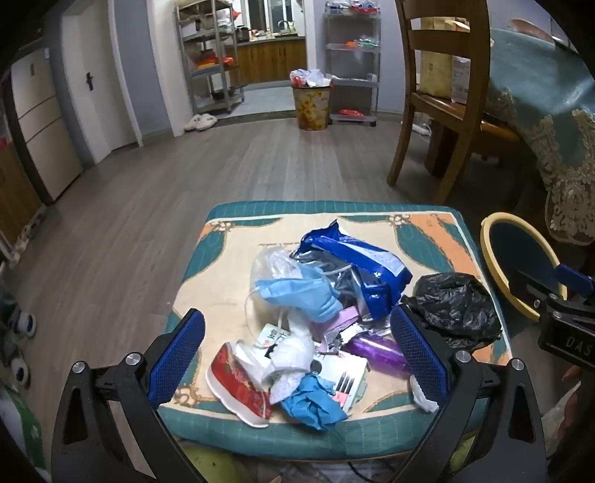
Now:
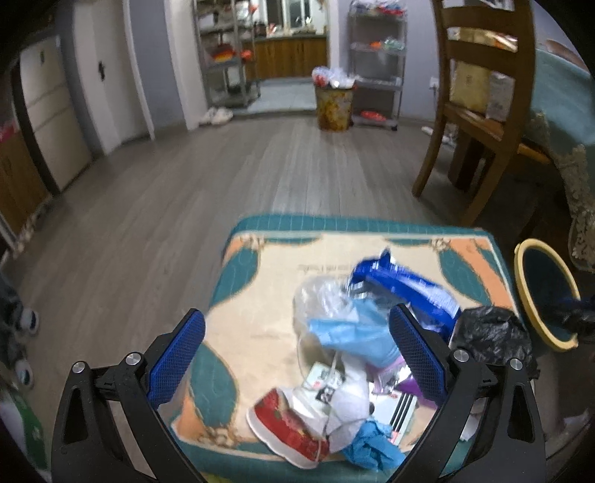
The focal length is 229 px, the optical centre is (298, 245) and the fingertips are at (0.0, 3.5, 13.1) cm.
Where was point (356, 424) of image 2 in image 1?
[294, 375]
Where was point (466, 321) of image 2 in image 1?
[422, 288]
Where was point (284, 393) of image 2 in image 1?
[230, 343]
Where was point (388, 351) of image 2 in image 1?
[322, 303]
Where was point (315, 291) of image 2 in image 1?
[266, 260]
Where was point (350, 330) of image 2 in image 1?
[287, 284]
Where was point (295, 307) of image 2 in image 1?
[251, 277]
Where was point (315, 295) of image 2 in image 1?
[266, 262]
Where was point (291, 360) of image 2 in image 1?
[246, 324]
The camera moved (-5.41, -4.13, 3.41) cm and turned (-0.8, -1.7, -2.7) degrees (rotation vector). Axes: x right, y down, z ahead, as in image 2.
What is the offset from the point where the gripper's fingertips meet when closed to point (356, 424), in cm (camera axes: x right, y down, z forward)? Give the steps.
Same point in image 1: (294, 375)
Lens distortion: too large to triangulate
Depth by eye: about 15.1 cm
Right of the camera: about 5.1 cm
Down from the camera: about 15.7 cm
From the fingertips = (right, down, depth) - fingertips = (5.1, 15.7, 15.1) - (0.0, 3.5, 13.1) = (5.1, 12.2, 2.0) cm
Would closing now pinch that exact spot? no
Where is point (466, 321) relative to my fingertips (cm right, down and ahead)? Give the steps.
Same point in image 1: (422, 288)
Lens distortion: too large to triangulate
Depth by eye: about 23.5 cm
Right of the camera: about 22.7 cm
Down from the camera: about 10.3 cm
From the fingertips = (right, down, depth) - fingertips = (22.7, 10.3, 23.5) - (0.0, 3.5, 13.1) = (22.7, 6.8, 10.4) cm
Would closing now pinch that exact spot? no
